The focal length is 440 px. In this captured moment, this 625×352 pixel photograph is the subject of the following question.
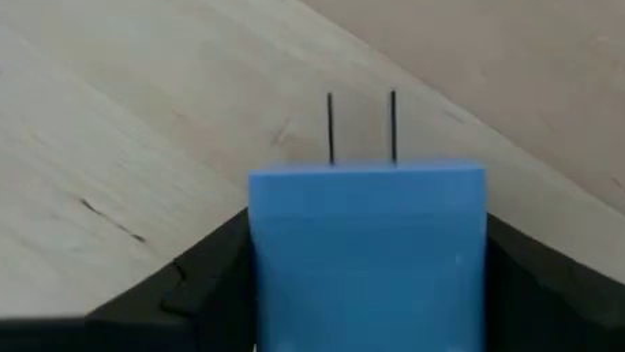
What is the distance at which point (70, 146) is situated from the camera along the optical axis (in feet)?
0.353

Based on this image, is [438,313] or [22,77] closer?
[438,313]

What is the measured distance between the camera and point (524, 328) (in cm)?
7.4

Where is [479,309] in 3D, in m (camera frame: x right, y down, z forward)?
(0.030, 0.023, 0.079)

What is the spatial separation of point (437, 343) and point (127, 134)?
8.1cm

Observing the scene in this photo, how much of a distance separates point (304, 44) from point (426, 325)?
6.3 centimetres

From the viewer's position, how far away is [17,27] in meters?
0.105

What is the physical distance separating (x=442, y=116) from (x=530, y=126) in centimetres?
1.9

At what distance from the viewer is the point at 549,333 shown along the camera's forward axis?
68mm

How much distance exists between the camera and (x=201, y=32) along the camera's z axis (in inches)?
3.97

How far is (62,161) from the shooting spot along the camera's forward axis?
108 millimetres

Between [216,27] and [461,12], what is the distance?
0.181 feet

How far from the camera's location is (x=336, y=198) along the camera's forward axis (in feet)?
0.256

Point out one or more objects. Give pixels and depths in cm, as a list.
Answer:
- blue charger [365,258]: 7.8 cm

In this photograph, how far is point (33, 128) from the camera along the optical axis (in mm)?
108

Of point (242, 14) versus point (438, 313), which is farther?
point (242, 14)

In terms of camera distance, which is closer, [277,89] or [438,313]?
[438,313]

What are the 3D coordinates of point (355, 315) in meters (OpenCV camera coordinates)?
(0.008, 0.024, 0.079)
